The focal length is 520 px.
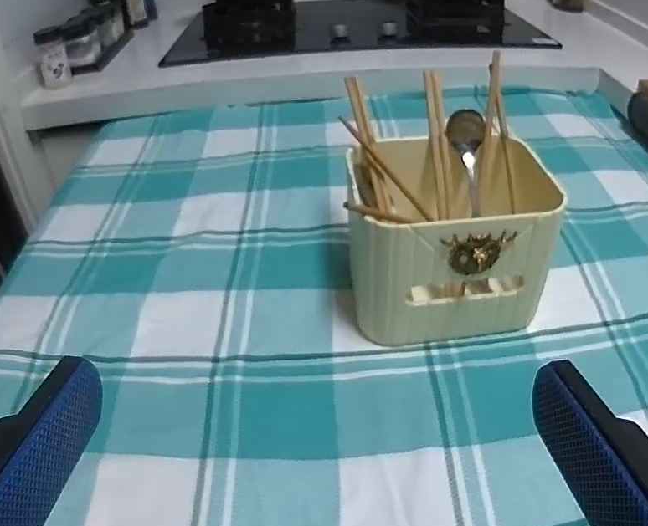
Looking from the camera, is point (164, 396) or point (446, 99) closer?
point (164, 396)

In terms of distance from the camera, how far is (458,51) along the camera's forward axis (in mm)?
820

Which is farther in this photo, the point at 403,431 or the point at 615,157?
the point at 615,157

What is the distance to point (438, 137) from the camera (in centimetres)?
43.9

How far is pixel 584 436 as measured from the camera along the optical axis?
84 millimetres

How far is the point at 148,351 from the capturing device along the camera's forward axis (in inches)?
16.82

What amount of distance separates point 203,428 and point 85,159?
0.510m

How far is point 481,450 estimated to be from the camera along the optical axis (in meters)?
0.342

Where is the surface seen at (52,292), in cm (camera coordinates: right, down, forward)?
(-28.1, 3.5, 48.5)

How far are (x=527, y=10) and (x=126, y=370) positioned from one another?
45.91 inches

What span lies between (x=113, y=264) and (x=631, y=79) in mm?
836

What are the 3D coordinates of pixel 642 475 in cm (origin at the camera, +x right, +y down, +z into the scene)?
(5.1, 3.5, 6.7)

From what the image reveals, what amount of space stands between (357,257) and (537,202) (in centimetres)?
16.0

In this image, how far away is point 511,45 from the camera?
33.23 inches

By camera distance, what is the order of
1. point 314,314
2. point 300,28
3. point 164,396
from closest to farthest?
point 164,396 → point 314,314 → point 300,28

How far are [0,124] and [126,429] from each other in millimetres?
637

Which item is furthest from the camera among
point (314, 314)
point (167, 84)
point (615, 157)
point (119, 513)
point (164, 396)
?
point (167, 84)

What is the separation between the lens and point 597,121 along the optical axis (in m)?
0.729

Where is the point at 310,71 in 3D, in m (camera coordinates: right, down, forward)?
(-0.021, -0.300, 0.772)

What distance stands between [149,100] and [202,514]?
0.667 metres

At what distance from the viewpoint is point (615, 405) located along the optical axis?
1.163 ft

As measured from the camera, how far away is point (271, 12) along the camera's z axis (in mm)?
952
